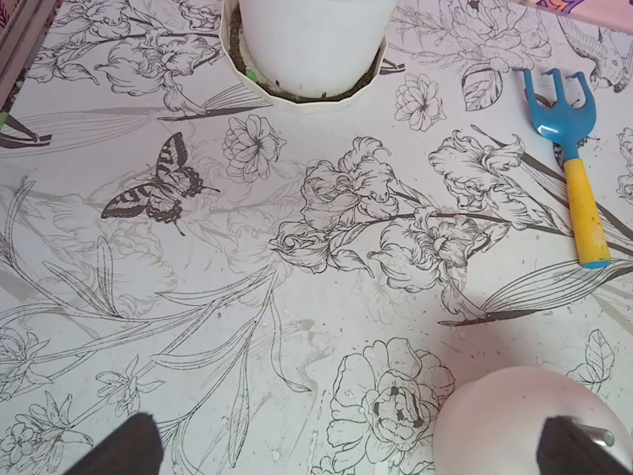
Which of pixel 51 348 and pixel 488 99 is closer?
pixel 51 348

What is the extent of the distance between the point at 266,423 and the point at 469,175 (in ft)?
0.90

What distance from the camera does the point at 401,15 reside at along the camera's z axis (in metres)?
0.42

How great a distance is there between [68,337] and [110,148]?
0.14m

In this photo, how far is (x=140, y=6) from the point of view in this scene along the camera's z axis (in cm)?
38.8

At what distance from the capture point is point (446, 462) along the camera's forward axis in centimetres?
25.5

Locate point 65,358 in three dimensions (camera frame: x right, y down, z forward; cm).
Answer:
(-17.6, 8.0, 30.0)

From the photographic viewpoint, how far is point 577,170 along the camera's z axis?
1.190 ft

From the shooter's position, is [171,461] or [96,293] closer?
[171,461]

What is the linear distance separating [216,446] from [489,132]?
36.0 centimetres

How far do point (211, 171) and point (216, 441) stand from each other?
0.652 ft

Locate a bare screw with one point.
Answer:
[599,436]

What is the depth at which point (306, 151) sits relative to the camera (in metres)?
0.36

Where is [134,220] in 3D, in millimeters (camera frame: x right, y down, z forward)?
(-145, -14, 331)

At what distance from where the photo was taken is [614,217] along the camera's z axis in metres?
0.38

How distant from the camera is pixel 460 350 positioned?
32.5cm

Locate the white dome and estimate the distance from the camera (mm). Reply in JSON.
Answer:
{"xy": [493, 430], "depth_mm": 228}

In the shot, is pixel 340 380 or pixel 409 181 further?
pixel 409 181

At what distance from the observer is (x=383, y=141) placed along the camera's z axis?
37.2 centimetres
